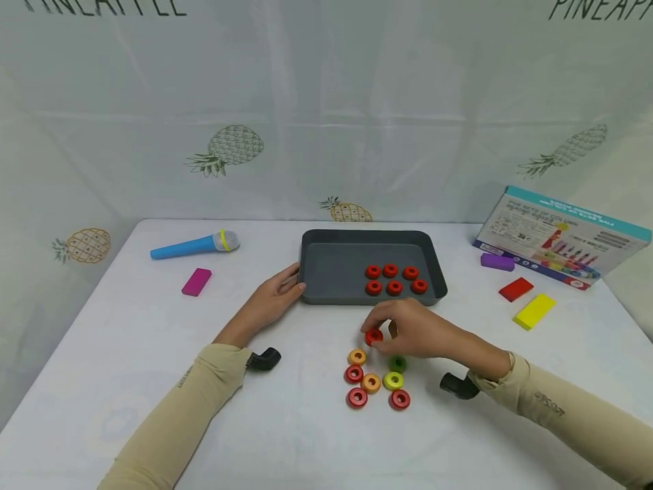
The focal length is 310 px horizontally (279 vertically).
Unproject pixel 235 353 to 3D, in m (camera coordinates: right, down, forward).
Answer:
(-0.130, 0.173, 0.444)

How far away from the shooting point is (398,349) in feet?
1.36

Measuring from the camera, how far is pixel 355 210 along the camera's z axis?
0.71 metres

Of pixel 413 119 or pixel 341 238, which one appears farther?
pixel 341 238

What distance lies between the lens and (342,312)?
565 mm

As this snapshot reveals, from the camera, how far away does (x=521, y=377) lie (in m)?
0.35

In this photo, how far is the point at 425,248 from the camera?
65.5 cm

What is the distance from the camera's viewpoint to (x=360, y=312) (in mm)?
568

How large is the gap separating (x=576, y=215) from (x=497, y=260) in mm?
166

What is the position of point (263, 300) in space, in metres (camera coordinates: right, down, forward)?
(-0.099, 0.097, 0.491)

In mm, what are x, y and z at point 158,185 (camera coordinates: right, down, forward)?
(-329, -129, 606)

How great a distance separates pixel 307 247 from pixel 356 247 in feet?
0.33

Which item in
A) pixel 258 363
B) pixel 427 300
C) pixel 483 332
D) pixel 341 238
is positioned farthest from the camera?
pixel 341 238

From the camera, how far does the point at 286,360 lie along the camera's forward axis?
0.49 m

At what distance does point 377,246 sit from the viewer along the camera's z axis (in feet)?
2.13

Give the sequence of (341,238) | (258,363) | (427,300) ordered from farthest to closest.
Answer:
1. (341,238)
2. (427,300)
3. (258,363)

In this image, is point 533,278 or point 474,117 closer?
point 474,117

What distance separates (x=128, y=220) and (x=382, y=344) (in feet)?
2.02

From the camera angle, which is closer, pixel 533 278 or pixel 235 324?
pixel 235 324

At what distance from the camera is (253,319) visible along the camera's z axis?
474mm

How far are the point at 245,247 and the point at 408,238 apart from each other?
349mm

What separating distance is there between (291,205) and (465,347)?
462mm

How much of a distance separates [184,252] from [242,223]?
0.14 metres
